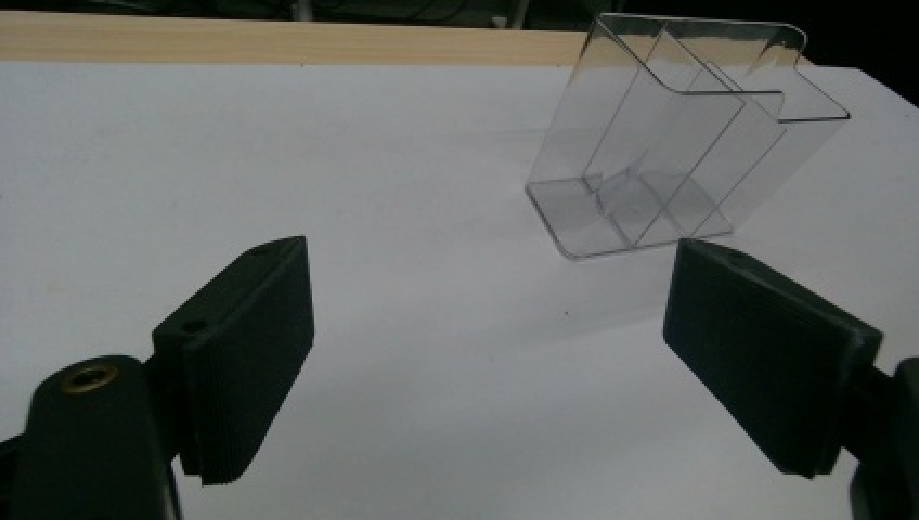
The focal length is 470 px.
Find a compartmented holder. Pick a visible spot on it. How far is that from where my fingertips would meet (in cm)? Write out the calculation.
Where the fingertips would meet: at (501, 268), depth: about 11.2 cm
Compartmented holder: at (677, 141), depth: about 19.6 cm
Forward = object depth - fingertip depth = 19.6 - 11.2 = 8.4 cm
Right of the fingertips: about 8.1 cm
Down from the fingertips: about -5.1 cm
Straight-line distance = sqrt(forward^2 + right^2 + down^2) = sqrt(8.4^2 + 8.1^2 + (-5.1)^2) = 12.7 cm
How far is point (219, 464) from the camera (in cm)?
7.0
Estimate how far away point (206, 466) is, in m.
0.069
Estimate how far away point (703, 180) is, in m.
0.228
